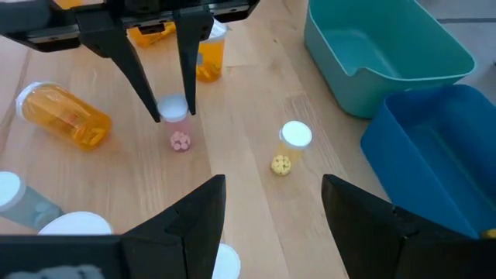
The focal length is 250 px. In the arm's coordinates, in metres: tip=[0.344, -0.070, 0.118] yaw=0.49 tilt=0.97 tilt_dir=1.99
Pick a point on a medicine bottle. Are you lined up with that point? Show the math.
Medicine bottle: pixel (26, 208)
Where the gripper would land if lowered vertically: (245, 248)
Offset right in the image ~ -0.158 m
Offset up in the image ~ 0.013 m
Image right, in the arm's axes = (cos(yaw), sin(yaw)) = (cos(0.49), sin(0.49)) = (0.882, 0.471)
Image up, in the arm's axes = (-sin(yaw), cos(yaw)) = (-0.471, 0.882)
Move = offset right * image right + offset up * image up = -0.158 * (0.882, 0.471) + 0.013 * (-0.471, 0.882) = (-0.145, -0.063) m
Goal = tip + move = (0.344, -0.070) + (-0.145, -0.063) = (0.199, -0.133) m
Length of the move = sqrt((-0.145)**2 + (-0.063)**2) = 0.158 m
Lined up (within 0.02 m)? 0.158 >= 0.02, so no
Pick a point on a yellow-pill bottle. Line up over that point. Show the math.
Yellow-pill bottle: pixel (49, 107)
Where the gripper would land if lowered vertically: (245, 248)
Offset right in the image ~ -0.185 m
Offset up in the image ~ 0.106 m
Image right, in the arm's axes = (cos(yaw), sin(yaw)) = (cos(0.49), sin(0.49)) = (0.882, 0.471)
Image up, in the arm's axes = (-sin(yaw), cos(yaw)) = (-0.471, 0.882)
Move = offset right * image right + offset up * image up = -0.185 * (0.882, 0.471) + 0.106 * (-0.471, 0.882) = (-0.213, 0.006) m
Goal = tip + move = (0.344, -0.070) + (-0.213, 0.006) = (0.131, -0.064) m
Length of the move = sqrt((-0.213)**2 + 0.006**2) = 0.213 m
Lined up before moving (within 0.02 m)? 0.213 >= 0.02, so no
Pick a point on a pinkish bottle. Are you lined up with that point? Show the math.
Pinkish bottle: pixel (173, 105)
Where the gripper would land if lowered vertically: (245, 248)
Offset right in the image ~ -0.069 m
Offset up in the image ~ 0.099 m
Image right, in the arm's axes = (cos(yaw), sin(yaw)) = (cos(0.49), sin(0.49)) = (0.882, 0.471)
Image up, in the arm's axes = (-sin(yaw), cos(yaw)) = (-0.471, 0.882)
Move = offset right * image right + offset up * image up = -0.069 * (0.882, 0.471) + 0.099 * (-0.471, 0.882) = (-0.107, 0.055) m
Goal = tip + move = (0.344, -0.070) + (-0.107, 0.055) = (0.237, -0.015) m
Length of the move = sqrt((-0.107)**2 + 0.055**2) = 0.120 m
Lined up (within 0.02 m)? 0.120 >= 0.02, so no
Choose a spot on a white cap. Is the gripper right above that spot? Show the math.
White cap: pixel (80, 223)
Where the gripper would land if lowered vertically: (245, 248)
Offset right in the image ~ -0.106 m
Offset up in the image ~ -0.003 m
Image right, in the arm's axes = (cos(yaw), sin(yaw)) = (cos(0.49), sin(0.49)) = (0.882, 0.471)
Image up, in the arm's axes = (-sin(yaw), cos(yaw)) = (-0.471, 0.882)
Move = offset right * image right + offset up * image up = -0.106 * (0.882, 0.471) + (-0.003) * (-0.471, 0.882) = (-0.092, -0.053) m
Goal = tip + move = (0.344, -0.070) + (-0.092, -0.053) = (0.252, -0.123) m
Length of the move = sqrt((-0.092)**2 + (-0.053)**2) = 0.106 m
Lined up (within 0.02 m)? 0.106 >= 0.02, so no
